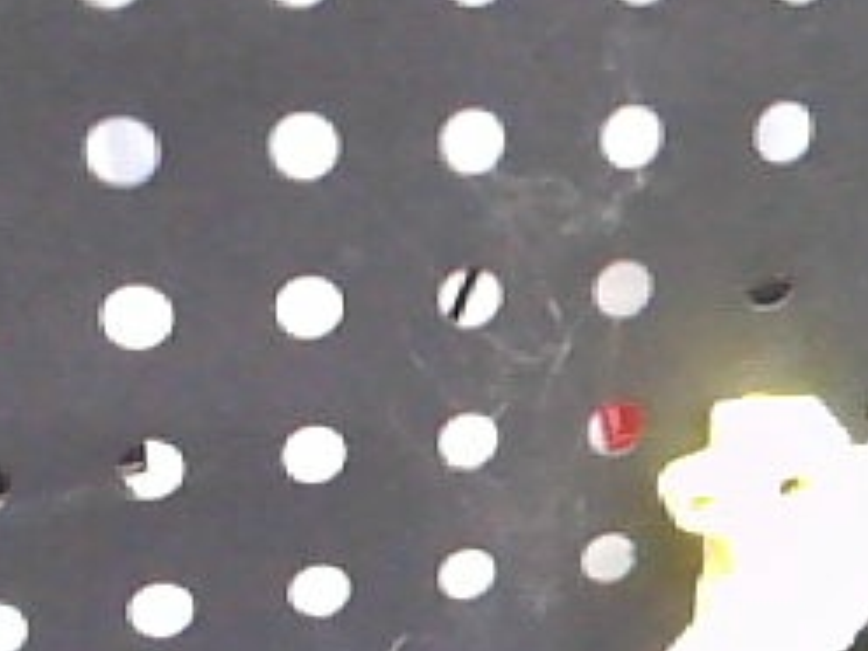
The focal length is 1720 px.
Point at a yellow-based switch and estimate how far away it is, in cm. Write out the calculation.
Pixel: (813, 519)
Opposite edges: (667, 507), (852, 639)
Apparent span = √((852 - 667)² + (639 - 507)²) = 227 px
Real span ≈ 2.5 cm
Depth = focal length · real span / apparent span = 1720 · 2.5 / 227 = 18.9 cm
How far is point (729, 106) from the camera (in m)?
0.173
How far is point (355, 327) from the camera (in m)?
0.172
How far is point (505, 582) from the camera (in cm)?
19.0
